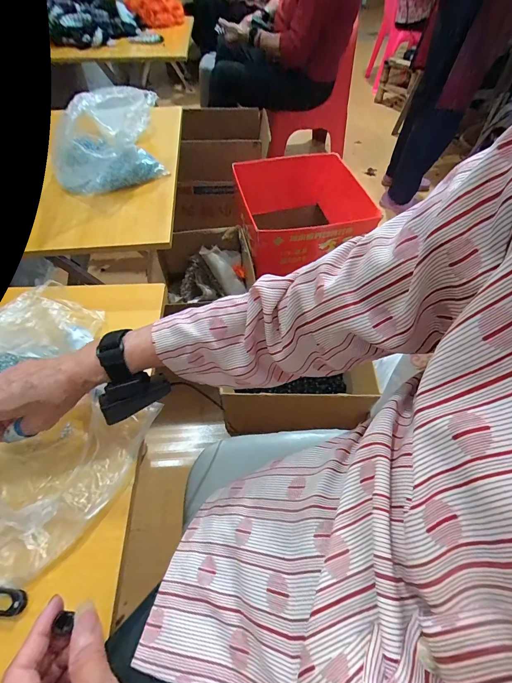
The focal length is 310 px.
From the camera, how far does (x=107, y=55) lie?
41.76 inches

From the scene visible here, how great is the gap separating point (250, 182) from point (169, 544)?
1.081 m

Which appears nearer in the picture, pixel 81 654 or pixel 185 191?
pixel 81 654

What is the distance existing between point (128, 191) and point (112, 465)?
0.524 m

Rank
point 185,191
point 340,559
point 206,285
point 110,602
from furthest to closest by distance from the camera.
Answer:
point 185,191 > point 206,285 > point 110,602 > point 340,559

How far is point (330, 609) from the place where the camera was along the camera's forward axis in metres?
0.191

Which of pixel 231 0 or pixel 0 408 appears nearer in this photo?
pixel 0 408

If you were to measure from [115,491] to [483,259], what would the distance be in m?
0.377

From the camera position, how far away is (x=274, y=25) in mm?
1137

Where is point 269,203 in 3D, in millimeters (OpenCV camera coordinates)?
(48, -495, 1122)

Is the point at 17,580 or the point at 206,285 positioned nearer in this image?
the point at 17,580

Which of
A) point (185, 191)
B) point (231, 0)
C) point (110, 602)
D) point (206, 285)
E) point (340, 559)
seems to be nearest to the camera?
point (340, 559)

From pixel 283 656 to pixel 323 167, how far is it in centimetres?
110.0

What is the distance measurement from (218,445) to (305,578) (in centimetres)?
29.4

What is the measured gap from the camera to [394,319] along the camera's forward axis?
8.55 inches

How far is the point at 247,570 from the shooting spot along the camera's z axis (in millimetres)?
242

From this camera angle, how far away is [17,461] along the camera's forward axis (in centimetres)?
34.6

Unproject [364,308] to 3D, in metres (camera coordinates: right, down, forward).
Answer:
(0.079, -0.024, 0.228)

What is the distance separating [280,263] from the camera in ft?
2.912

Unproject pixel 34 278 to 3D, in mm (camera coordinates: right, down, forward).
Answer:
(-790, -224, 1112)

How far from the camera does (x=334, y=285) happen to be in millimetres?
231

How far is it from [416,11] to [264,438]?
2.528 metres

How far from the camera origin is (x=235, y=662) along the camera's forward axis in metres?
0.226
